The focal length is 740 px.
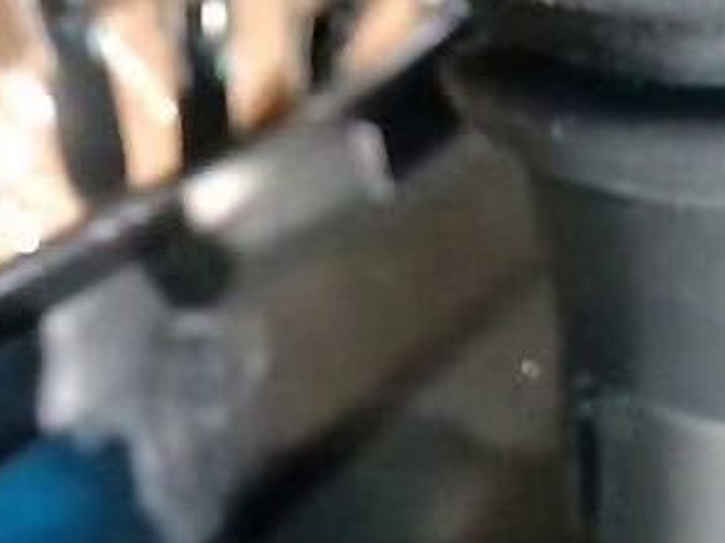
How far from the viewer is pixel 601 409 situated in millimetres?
70

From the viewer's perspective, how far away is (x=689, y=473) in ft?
0.21

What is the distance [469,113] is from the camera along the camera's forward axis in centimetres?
7.0

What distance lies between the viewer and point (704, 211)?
0.183ft
